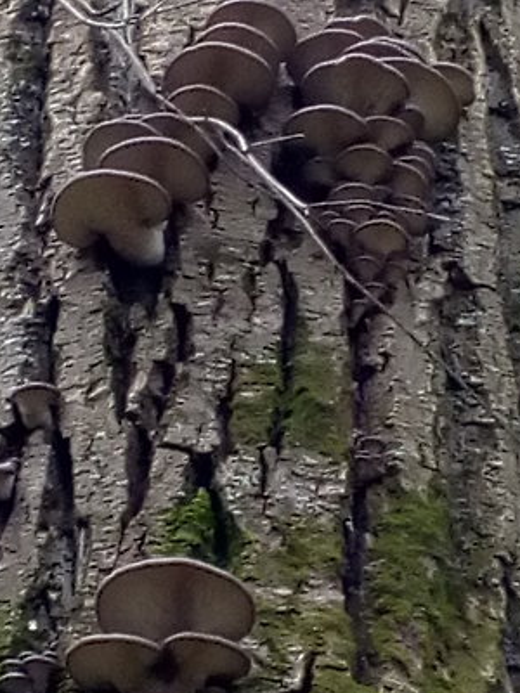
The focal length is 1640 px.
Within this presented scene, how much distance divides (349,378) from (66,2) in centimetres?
68

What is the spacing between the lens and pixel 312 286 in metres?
2.16

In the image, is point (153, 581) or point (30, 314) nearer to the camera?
point (153, 581)

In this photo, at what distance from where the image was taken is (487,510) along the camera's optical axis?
204 centimetres

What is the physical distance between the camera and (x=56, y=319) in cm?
213

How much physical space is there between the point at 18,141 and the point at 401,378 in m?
0.66

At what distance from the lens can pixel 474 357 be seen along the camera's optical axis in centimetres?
219

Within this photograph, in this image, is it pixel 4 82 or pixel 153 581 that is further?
pixel 4 82

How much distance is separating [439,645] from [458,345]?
0.47 meters

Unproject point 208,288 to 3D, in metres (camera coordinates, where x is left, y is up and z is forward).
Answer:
(0.07, 0.08, 2.13)

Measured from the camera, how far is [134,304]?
2.12 metres

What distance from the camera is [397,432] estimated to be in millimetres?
2052

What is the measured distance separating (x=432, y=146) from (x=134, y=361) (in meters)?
0.59

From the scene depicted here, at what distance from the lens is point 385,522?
1957mm

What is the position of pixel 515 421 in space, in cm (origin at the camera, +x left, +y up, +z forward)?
(-34, -10, 216)

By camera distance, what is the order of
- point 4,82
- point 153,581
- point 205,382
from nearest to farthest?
1. point 153,581
2. point 205,382
3. point 4,82

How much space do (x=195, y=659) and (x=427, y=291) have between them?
2.35 feet

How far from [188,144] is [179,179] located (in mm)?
68

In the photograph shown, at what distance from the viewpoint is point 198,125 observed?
7.12ft

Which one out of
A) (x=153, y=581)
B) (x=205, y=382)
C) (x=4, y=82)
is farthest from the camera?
(x=4, y=82)

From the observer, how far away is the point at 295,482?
196cm

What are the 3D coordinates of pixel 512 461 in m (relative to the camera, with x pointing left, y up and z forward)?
(-0.33, -0.15, 2.11)

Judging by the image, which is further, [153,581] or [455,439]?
[455,439]
